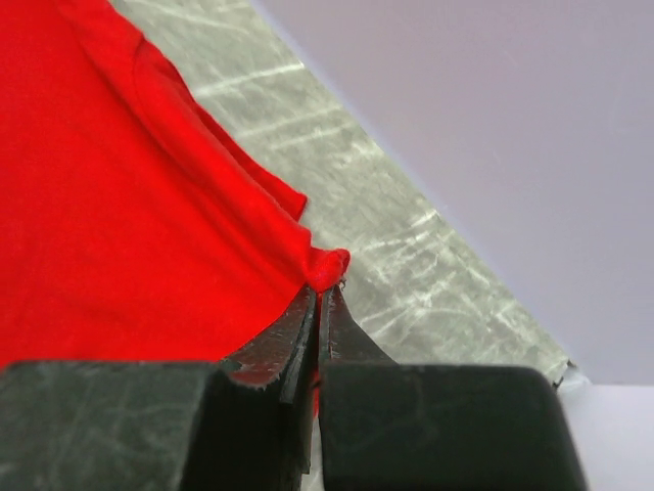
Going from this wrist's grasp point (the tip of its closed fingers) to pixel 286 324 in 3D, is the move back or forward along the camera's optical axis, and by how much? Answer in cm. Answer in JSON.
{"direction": "back", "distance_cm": 4.7}

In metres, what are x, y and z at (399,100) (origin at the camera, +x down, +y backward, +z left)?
(-0.104, -0.292, -0.047)

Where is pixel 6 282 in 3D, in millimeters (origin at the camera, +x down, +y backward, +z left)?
(22, -226, 187)

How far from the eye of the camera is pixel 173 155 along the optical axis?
256 millimetres

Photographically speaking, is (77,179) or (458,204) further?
(458,204)

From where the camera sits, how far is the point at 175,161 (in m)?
0.257

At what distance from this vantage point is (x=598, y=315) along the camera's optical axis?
28.7 centimetres

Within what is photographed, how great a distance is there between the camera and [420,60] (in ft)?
0.852

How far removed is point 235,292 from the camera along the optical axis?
0.247m

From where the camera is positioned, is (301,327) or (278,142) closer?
(301,327)

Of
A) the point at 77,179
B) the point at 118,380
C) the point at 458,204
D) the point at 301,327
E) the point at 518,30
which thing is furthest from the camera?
the point at 458,204

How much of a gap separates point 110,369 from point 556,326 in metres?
0.355

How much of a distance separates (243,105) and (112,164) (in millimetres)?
103

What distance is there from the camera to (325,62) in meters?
0.320

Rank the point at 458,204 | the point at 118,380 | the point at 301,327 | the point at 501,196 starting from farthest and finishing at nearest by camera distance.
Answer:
the point at 458,204, the point at 501,196, the point at 301,327, the point at 118,380

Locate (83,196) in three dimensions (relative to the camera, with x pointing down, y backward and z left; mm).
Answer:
(-28, -243, 154)

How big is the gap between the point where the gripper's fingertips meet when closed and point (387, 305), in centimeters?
15.3

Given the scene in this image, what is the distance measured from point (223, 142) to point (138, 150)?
5.6 cm

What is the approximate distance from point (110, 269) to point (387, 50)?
0.227 m

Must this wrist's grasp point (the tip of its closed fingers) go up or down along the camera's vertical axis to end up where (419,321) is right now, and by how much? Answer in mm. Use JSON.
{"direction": "down", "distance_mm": 40}

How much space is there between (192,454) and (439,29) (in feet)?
0.860

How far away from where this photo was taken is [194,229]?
25.2 cm

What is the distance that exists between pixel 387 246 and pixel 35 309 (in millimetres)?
229

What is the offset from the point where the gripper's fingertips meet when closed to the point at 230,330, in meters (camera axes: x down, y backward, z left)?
(0.034, -0.092, 0.058)

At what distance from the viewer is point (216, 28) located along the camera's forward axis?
313mm

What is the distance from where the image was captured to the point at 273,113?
30.8cm

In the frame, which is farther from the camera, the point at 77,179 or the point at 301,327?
the point at 77,179
